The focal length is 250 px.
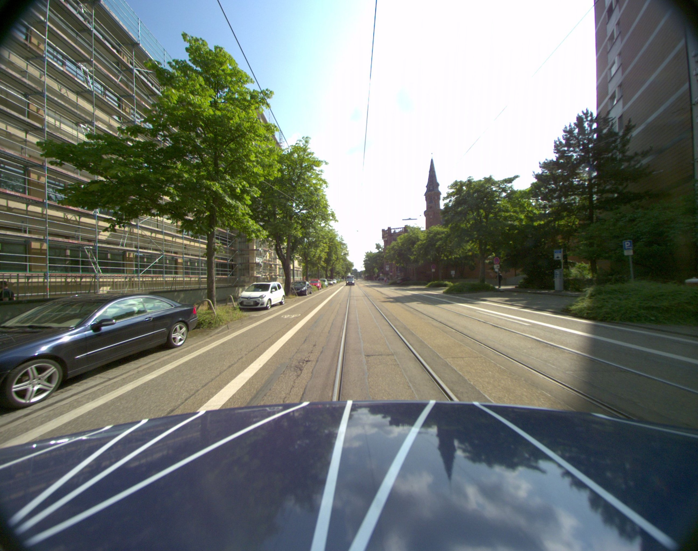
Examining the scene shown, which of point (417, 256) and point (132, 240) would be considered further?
point (417, 256)

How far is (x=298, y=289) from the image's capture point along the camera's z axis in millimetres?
22952

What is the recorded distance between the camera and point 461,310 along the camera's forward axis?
11200 millimetres

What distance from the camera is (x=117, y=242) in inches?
746

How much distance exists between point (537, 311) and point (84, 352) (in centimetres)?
1421

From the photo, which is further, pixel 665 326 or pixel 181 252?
pixel 181 252

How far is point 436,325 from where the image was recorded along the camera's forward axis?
26.1 feet

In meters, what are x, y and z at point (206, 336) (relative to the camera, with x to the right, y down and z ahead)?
(-4.40, 1.79, 7.49)

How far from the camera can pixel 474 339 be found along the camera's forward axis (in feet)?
20.5

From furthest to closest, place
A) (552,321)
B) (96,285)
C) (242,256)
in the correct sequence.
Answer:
1. (242,256)
2. (96,285)
3. (552,321)

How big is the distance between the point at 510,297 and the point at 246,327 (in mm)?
15792

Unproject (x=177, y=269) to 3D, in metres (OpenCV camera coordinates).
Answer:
(-18.02, -0.89, 25.60)

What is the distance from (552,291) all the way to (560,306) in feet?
27.8

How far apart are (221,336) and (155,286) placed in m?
20.4

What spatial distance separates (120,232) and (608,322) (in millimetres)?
29072

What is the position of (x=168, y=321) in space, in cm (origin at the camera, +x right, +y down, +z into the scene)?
(-436, 103, 587)

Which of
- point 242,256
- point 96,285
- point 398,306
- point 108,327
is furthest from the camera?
point 242,256

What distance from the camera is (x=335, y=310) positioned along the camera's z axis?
41.2 ft

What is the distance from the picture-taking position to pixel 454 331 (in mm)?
7190

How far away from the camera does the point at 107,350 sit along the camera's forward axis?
4.43m

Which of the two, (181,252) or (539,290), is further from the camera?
(181,252)

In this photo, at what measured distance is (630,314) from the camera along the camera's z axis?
24.7ft

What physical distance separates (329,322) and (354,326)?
1.25m
